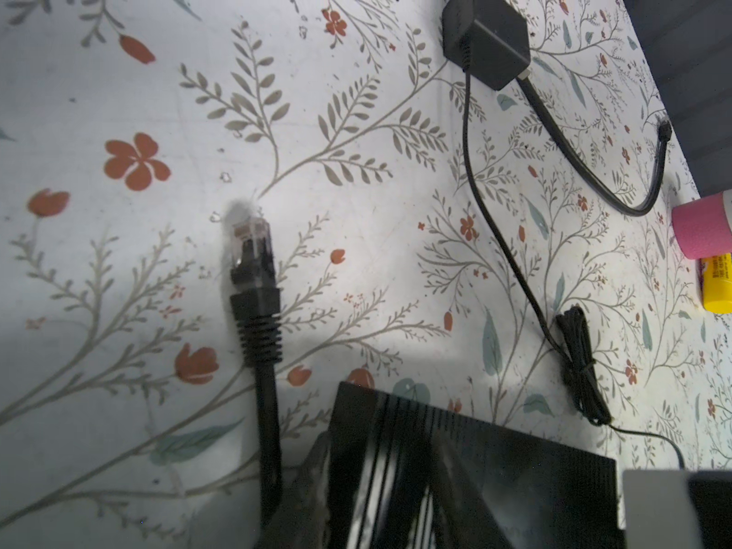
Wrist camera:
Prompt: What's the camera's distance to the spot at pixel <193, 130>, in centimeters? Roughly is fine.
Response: Maybe 11 cm.

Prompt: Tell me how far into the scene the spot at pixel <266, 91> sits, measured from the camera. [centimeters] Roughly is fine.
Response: Its depth is about 12 cm.

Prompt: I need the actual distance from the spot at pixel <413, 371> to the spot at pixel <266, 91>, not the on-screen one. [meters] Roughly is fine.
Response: roughly 0.12 m

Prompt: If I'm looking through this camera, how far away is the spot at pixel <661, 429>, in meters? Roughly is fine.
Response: Roughly 0.23 m from the viewpoint.

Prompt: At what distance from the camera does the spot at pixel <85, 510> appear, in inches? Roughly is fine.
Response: About 3 in.

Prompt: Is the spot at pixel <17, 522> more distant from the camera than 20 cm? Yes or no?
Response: no

